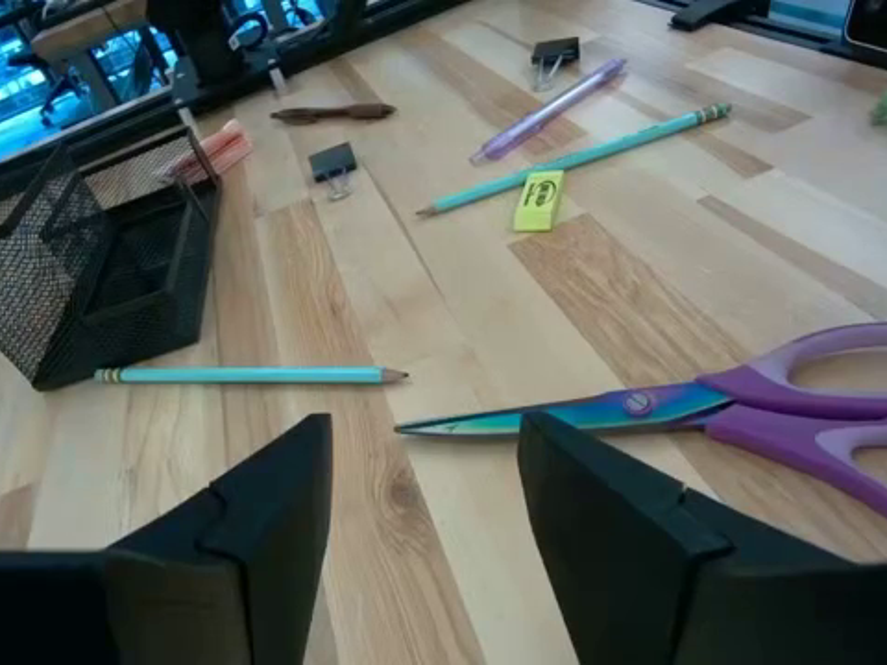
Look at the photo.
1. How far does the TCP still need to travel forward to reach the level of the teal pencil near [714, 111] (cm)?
27.0 centimeters
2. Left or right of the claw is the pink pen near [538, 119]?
Right
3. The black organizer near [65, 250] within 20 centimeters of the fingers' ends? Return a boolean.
False
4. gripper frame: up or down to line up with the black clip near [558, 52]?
Up
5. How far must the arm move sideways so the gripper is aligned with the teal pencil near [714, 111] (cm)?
18.4 centimeters to the right
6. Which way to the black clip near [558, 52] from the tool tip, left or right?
Right
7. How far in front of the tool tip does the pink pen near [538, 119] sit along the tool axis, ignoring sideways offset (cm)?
33.2 centimeters
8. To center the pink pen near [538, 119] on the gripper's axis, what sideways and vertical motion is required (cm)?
9.8 centimeters to the right and 5.7 centimeters up
